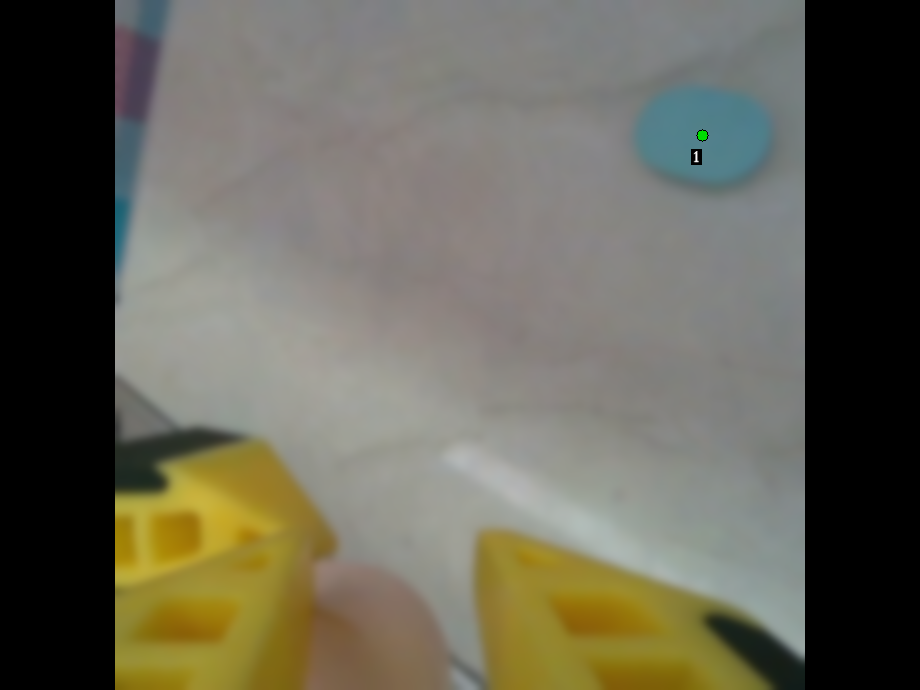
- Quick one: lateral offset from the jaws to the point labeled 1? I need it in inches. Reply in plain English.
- It comes to 5.9 inches right.
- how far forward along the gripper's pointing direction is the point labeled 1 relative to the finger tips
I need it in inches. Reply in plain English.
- 8.5 inches in the pointing direction.
